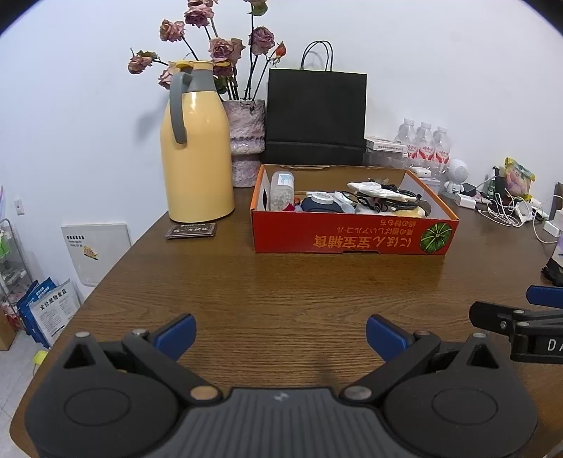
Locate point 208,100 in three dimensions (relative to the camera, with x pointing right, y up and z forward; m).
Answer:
(-0.133, 0.276, 0.398)

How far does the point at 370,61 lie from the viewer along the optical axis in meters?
0.579

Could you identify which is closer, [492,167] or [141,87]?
[141,87]

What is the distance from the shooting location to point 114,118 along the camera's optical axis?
2.215ft

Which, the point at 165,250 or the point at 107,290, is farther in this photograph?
the point at 165,250

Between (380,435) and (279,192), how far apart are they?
0.421 meters

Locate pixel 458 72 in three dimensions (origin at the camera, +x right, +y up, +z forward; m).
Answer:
(0.575, 0.593, 0.546)

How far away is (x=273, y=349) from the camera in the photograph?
0.768 feet

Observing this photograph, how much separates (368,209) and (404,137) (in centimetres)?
42.9

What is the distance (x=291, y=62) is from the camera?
1.970 feet

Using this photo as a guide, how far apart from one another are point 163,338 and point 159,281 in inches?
9.75

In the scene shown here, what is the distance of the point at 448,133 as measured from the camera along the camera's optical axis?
0.664 m

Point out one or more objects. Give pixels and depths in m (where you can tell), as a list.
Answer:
- yellow thermos [195, 148]: 0.413 m
- clear plastic container [282, 190]

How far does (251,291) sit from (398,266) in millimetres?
217

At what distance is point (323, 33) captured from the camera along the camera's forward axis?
545 millimetres

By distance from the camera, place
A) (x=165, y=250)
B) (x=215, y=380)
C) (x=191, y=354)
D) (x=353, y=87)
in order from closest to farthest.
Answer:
(x=215, y=380)
(x=191, y=354)
(x=165, y=250)
(x=353, y=87)

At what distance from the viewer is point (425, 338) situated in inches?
3.37

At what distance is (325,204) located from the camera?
44.7 cm
